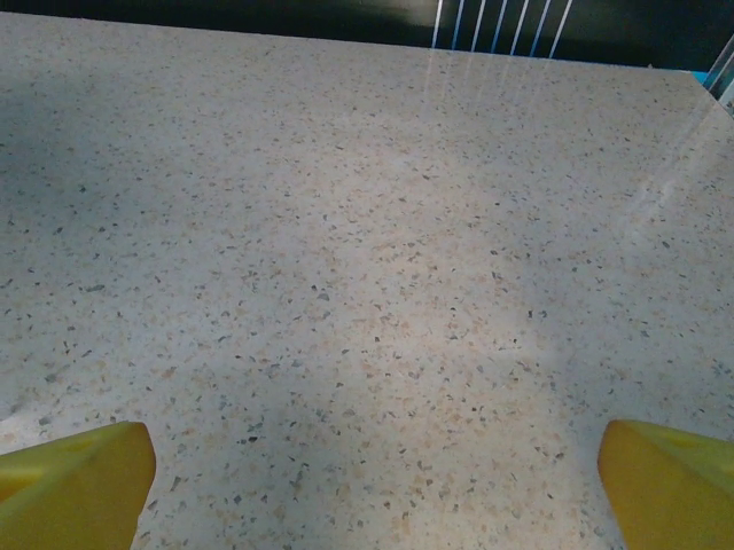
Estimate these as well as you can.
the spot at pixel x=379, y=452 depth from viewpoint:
161 millimeters
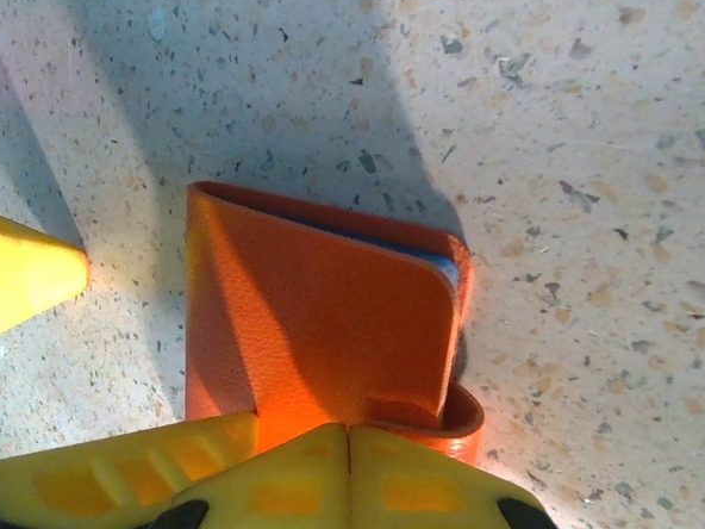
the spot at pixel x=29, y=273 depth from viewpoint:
150 millimeters
